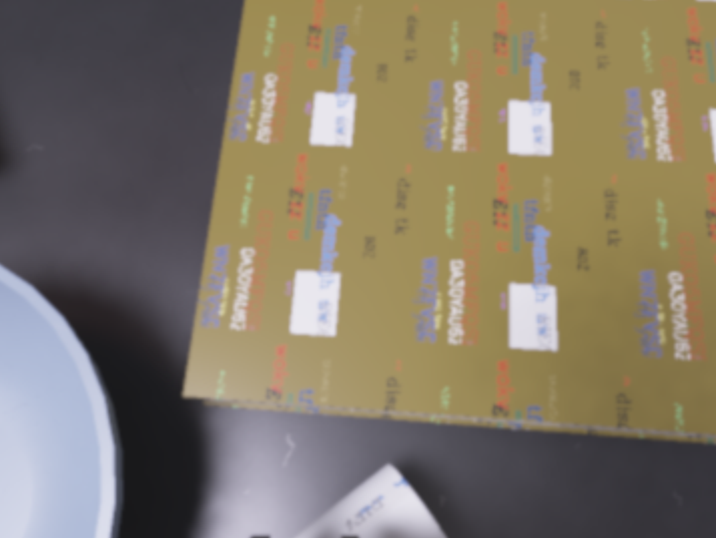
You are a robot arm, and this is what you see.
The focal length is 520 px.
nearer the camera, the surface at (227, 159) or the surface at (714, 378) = the surface at (714, 378)
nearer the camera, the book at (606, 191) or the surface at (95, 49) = the book at (606, 191)
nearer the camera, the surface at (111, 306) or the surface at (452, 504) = the surface at (452, 504)
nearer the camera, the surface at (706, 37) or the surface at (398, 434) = the surface at (398, 434)
